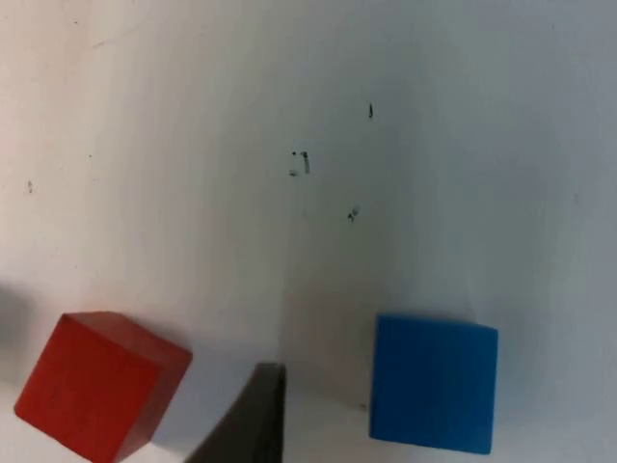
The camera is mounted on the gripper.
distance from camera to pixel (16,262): 12.2 in
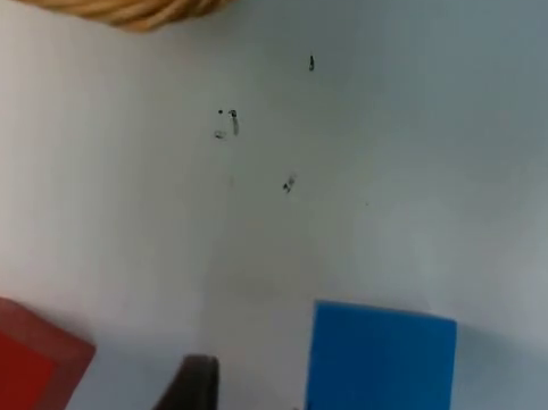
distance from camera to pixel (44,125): 11.9 in
